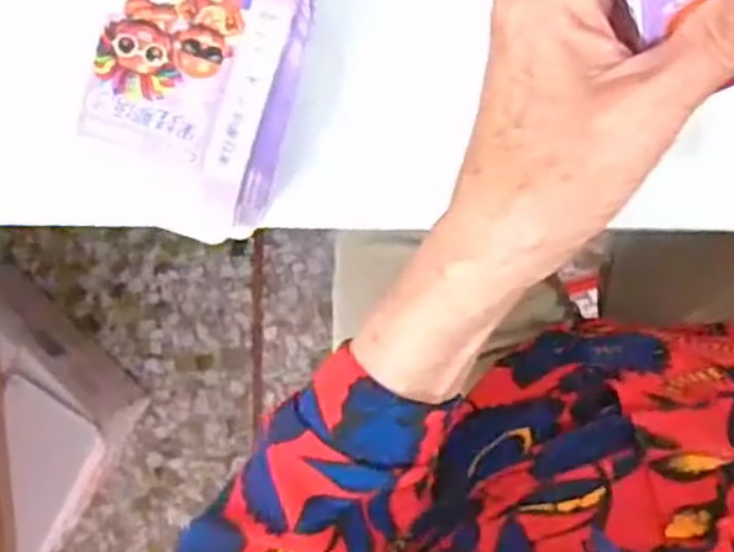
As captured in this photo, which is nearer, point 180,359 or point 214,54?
point 214,54

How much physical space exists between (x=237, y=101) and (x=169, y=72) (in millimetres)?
35

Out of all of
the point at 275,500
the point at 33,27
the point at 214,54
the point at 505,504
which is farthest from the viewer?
the point at 33,27

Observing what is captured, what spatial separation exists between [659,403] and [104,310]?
0.911 metres

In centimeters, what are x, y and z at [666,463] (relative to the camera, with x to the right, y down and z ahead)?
(11.2, 7.0, 32.0)

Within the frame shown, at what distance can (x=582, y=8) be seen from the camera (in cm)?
23.3

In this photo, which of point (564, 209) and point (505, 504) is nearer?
point (564, 209)

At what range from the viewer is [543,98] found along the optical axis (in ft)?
0.776

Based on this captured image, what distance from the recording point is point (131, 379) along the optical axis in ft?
3.715

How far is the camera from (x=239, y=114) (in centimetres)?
41.0

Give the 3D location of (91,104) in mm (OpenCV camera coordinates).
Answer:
(-130, -81, 413)

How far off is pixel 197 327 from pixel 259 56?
77.2cm

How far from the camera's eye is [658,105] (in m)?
0.230

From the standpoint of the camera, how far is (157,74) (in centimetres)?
41.0

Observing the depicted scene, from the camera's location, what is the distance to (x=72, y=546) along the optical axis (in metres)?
1.141

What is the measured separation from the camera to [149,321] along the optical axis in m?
1.140

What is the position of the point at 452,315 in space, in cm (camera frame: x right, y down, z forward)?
(2.6, 1.2, 26.2)

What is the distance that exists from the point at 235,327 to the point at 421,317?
35.30 inches

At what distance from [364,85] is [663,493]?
257 millimetres

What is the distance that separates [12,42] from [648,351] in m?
0.490

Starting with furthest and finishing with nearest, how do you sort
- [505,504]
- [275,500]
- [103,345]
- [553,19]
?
1. [103,345]
2. [505,504]
3. [275,500]
4. [553,19]

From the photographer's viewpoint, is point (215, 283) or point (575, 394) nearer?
point (575, 394)

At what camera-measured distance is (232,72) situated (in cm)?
40.8
